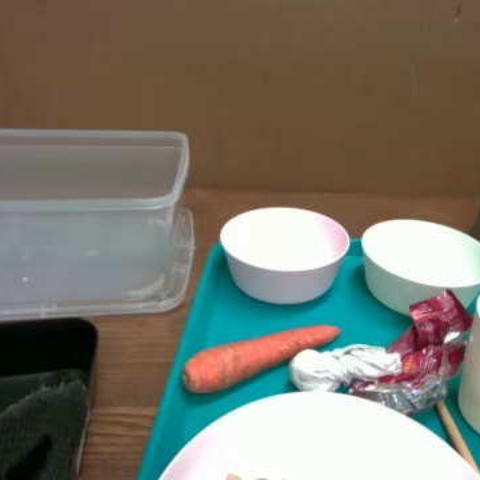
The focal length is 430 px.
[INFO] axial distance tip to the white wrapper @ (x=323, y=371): 0.151 m.
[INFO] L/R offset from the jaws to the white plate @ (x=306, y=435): 0.008 m right.
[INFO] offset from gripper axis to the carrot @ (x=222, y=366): 0.047 m left; 0.130 m down.
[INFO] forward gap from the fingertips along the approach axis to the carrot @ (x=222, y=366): 0.152 m.
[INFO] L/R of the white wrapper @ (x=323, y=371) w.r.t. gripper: Right.
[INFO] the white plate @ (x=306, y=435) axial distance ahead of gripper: 0.114 m.
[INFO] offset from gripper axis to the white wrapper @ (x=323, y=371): 0.021 m right; 0.133 m down.
